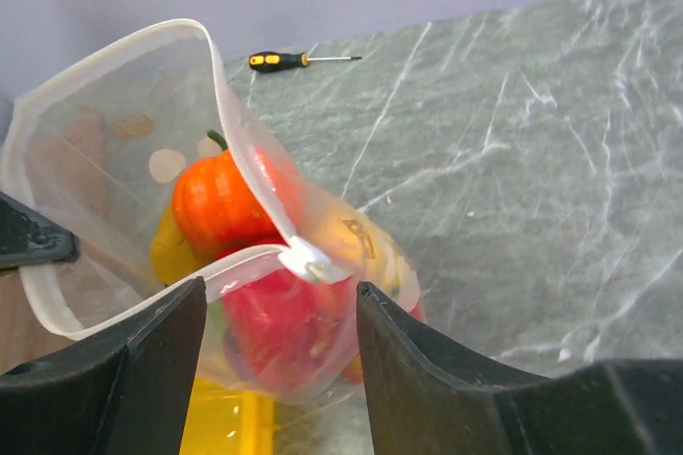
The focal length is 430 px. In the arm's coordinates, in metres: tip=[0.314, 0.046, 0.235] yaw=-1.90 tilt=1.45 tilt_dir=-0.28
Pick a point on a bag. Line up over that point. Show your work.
Bag: at (115, 163)
Where the gripper would land: (402, 410)
Error right in the image ≈ -0.123 m
Error up in the image ≈ 0.119 m
Image right, in the arm's axes = (cos(yaw), sin(yaw)) = (cos(-1.90), sin(-1.90)) = (-0.323, -0.946)
Image up, in the arm's axes = (-sin(yaw), cos(yaw)) = (0.946, -0.323)
Move = error right × image right + error up × image up = -0.123 × (-0.323, -0.946) + 0.119 × (0.946, -0.323) = (0.152, 0.078) m
Target = tip + move = (0.314, 0.046) + (0.152, 0.078) = (0.466, 0.124) m
Length of the move = √(0.152² + 0.078²) = 0.171 m
Lined up before moving (within 0.02 m)? 0.171 ≥ 0.02, so no
